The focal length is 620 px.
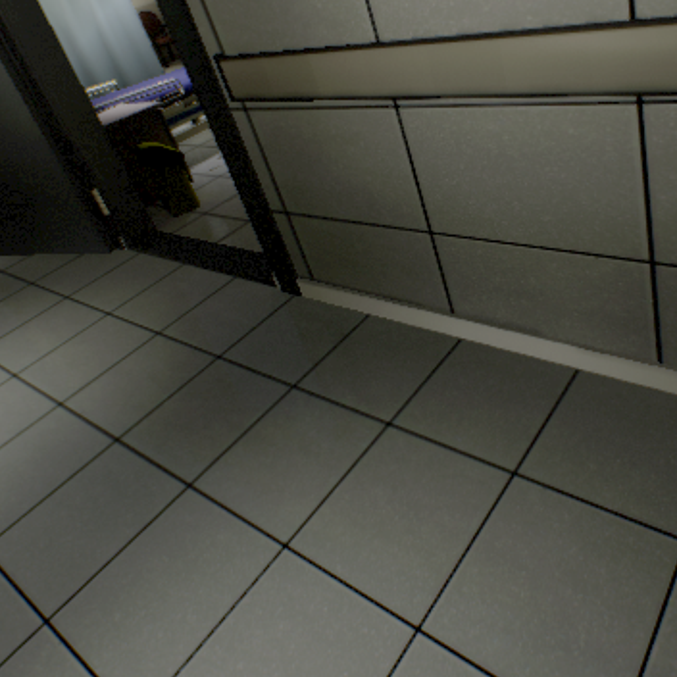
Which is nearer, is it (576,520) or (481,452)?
(576,520)

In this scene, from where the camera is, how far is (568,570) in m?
1.61

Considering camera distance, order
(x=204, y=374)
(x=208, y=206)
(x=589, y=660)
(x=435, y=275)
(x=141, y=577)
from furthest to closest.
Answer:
(x=208, y=206) → (x=204, y=374) → (x=435, y=275) → (x=141, y=577) → (x=589, y=660)

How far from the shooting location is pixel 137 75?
646 centimetres

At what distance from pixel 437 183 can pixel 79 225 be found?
291 centimetres

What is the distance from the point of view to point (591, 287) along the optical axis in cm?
186

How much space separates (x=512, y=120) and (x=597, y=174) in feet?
0.96

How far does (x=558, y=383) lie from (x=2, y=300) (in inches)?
138

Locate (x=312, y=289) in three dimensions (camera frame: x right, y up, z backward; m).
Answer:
(-0.11, 0.25, -2.99)

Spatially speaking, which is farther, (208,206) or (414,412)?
(208,206)

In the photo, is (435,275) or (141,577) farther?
(435,275)

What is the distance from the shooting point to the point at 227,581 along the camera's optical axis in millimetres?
1982

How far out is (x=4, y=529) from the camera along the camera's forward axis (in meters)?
2.50

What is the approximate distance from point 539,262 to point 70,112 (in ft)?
10.0

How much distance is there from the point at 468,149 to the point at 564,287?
1.83ft

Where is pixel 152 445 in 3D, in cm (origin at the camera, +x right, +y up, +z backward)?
(-67, -37, -258)

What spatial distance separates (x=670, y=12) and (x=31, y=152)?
376cm

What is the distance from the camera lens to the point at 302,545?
1.98 meters

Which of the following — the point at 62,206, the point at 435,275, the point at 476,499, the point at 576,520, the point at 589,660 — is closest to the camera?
the point at 589,660

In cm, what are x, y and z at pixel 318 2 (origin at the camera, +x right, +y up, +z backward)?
(-7, 109, -187)

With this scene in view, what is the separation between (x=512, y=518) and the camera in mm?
1781

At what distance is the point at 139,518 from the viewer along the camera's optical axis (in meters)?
2.31

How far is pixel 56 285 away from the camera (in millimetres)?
4137
